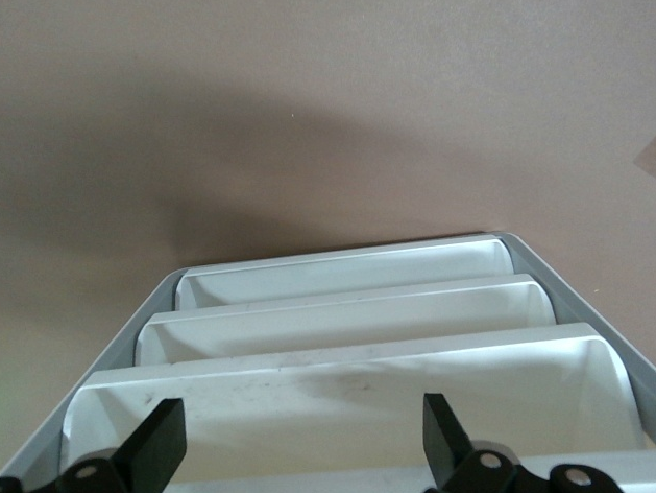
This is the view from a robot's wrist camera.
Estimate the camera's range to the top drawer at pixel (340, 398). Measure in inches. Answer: Somewhere near 7.9 inches.
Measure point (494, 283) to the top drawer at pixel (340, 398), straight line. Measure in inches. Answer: roughly 4.7 inches
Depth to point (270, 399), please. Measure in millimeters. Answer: 203 millimeters, roughly.
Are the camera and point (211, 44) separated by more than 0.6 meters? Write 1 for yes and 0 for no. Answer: 0
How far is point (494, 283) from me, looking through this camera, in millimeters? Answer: The camera is 248 millimeters from point (494, 283).
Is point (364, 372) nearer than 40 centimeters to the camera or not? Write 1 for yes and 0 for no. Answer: 1
